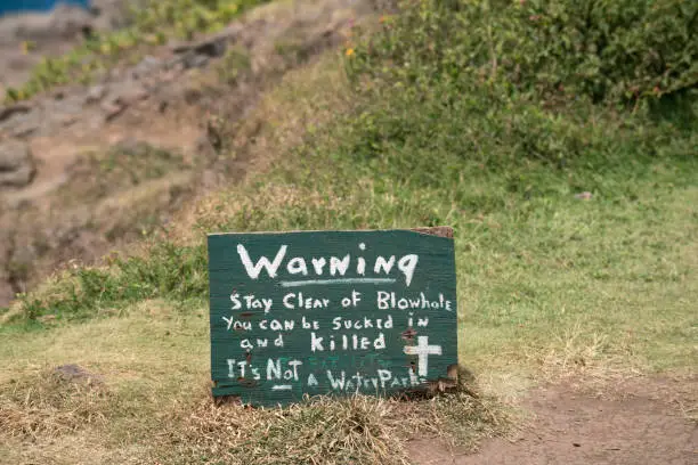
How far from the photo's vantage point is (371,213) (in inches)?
275

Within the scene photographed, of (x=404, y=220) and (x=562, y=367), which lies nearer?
(x=562, y=367)

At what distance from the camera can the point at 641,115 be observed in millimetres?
8328

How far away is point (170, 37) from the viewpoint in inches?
584

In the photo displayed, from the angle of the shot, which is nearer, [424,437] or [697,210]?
[424,437]

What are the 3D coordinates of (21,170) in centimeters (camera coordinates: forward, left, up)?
(1207, 440, 83)

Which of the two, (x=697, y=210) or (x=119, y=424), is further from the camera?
(x=697, y=210)

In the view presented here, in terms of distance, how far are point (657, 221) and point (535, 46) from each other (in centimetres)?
237

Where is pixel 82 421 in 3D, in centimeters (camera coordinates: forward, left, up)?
(454, 134, -95)

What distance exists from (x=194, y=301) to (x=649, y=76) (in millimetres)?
4844

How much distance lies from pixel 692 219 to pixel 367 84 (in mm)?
3293

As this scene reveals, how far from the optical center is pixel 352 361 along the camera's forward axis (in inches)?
177

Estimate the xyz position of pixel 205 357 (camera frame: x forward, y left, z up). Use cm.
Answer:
(547, 87, -76)

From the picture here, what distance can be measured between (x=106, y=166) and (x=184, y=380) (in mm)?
7103

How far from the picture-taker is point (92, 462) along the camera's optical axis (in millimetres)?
4172

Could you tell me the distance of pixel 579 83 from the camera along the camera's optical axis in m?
8.47

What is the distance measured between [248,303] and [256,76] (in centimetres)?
698

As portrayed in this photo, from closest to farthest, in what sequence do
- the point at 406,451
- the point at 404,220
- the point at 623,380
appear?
1. the point at 406,451
2. the point at 623,380
3. the point at 404,220

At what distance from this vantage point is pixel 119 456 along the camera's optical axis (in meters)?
4.21

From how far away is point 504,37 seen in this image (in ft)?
28.2

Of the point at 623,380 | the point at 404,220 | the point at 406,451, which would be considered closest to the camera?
the point at 406,451

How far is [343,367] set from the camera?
449 cm

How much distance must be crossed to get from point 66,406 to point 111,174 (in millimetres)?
7249
